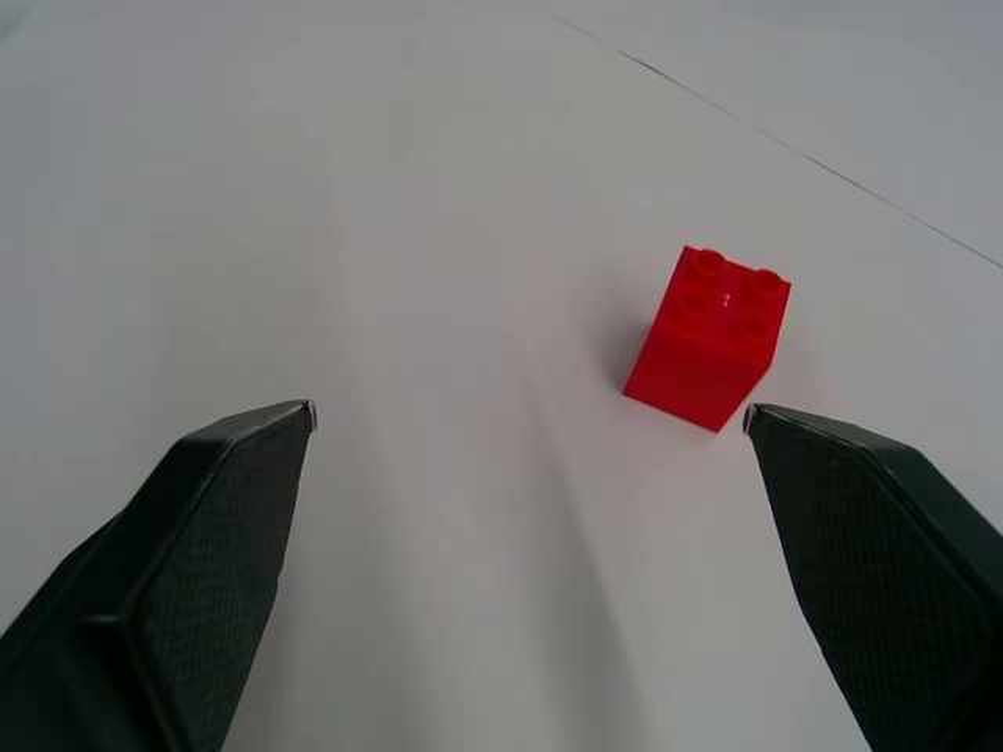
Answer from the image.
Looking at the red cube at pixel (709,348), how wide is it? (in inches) approximately 1.2 inches
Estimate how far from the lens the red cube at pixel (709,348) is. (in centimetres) approximately 15.4 centimetres
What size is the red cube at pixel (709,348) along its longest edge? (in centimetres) approximately 4.4 centimetres
